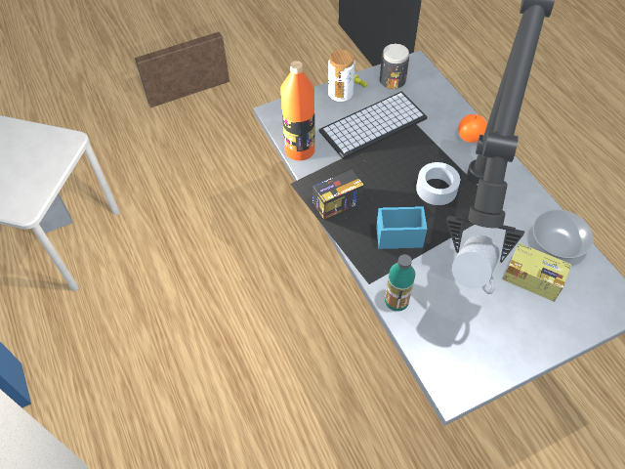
Question: Can I get the width of the bottle located at (399, 284), in m? Leave out the unit.
Answer: 0.06

Question: Give an estimate of the overall length of the jar located at (341, 75). Measure in m. Leave out the unit.
Answer: 0.15

Question: distance the jar located at (341, 75) and the bottle located at (399, 284)
Measure in m. Leave out the unit.
Answer: 0.73

Question: The jar located at (341, 75) — how wide is it in reality, in m? Leave out the unit.
Answer: 0.07

Question: Any idea how wide the box located at (338, 193) is, in m? Leave out the unit.
Answer: 0.09

Question: Between the bin located at (401, 234) and the box located at (338, 193), what's the distance, in m? Leave out the unit.
Answer: 0.20

